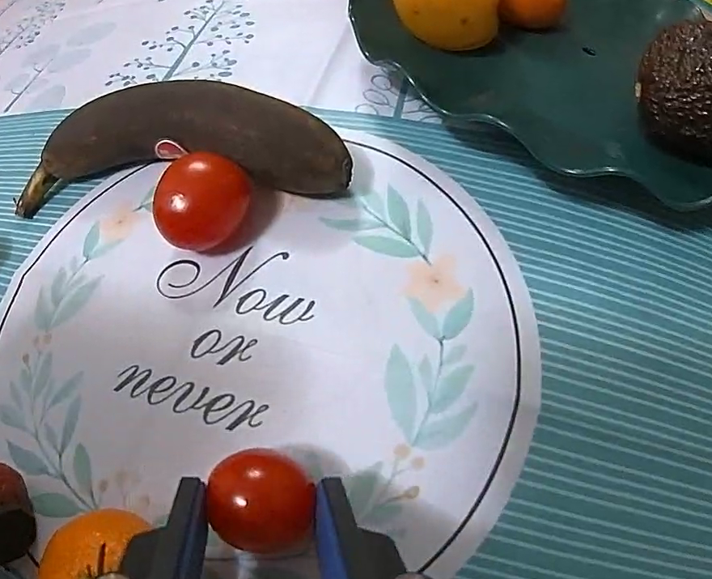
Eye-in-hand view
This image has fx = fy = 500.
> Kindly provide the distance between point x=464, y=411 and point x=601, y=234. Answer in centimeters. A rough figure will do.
9
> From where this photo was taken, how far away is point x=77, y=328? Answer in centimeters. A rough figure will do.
16
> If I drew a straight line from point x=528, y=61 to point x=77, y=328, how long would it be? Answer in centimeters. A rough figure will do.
23
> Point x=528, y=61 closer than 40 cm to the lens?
Yes
